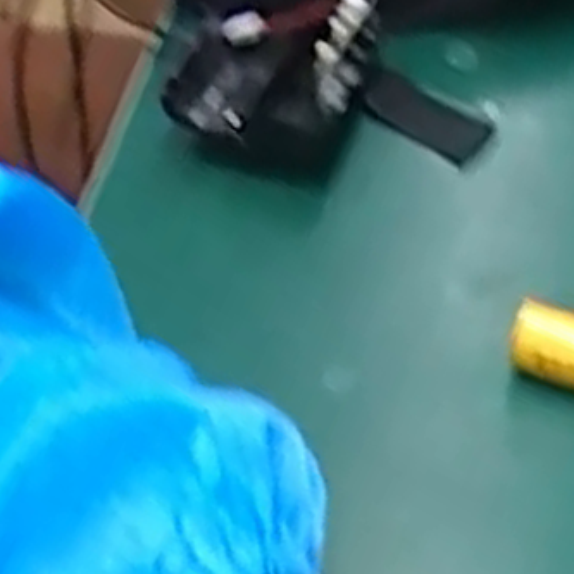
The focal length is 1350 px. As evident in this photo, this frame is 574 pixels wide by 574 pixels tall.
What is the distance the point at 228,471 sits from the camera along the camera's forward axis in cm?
31.5

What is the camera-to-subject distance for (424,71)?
0.562 m

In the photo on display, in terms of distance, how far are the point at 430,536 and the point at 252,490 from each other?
0.430ft

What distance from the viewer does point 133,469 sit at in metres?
0.316

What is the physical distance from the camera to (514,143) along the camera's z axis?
1.762 feet

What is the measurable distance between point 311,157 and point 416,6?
0.330 feet

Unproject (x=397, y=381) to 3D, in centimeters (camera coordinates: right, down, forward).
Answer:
(3.9, 3.4, 47.7)

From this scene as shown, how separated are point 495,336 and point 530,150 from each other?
0.302 ft

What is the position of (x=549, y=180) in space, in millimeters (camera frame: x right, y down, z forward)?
(103, -42, 523)

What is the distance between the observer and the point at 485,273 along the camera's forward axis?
49.4cm

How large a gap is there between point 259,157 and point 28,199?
0.536 ft

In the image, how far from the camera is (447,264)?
0.504 m

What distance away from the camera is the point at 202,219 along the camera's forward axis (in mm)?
537

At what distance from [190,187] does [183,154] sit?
1.3 centimetres

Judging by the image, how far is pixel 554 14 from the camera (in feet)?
1.838

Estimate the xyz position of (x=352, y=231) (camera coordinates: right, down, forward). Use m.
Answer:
(0.025, -0.021, 0.521)

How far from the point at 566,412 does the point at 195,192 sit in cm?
17.5

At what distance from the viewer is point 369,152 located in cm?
53.9
